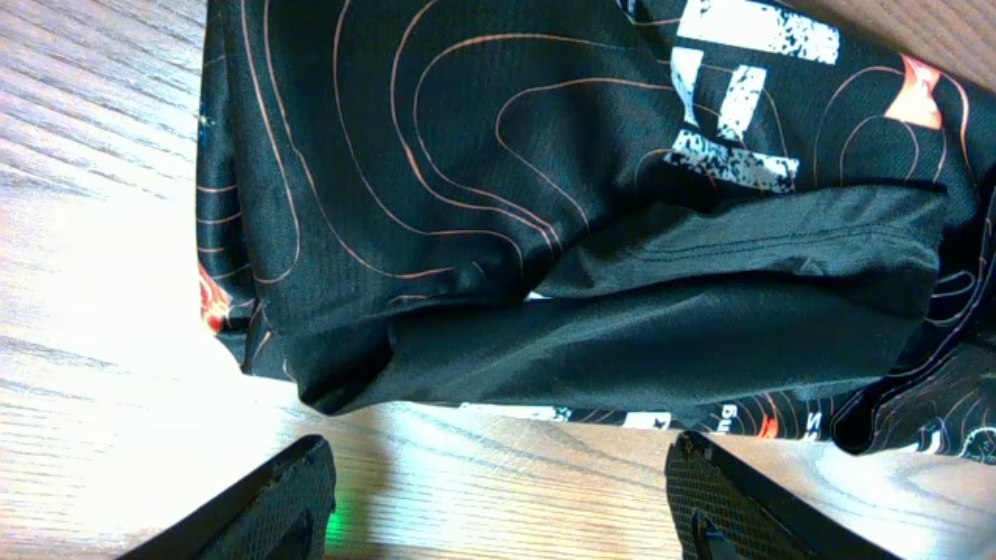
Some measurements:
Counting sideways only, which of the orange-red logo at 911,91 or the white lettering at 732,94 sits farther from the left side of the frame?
The orange-red logo.
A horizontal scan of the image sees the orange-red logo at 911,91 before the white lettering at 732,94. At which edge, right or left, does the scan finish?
Left.
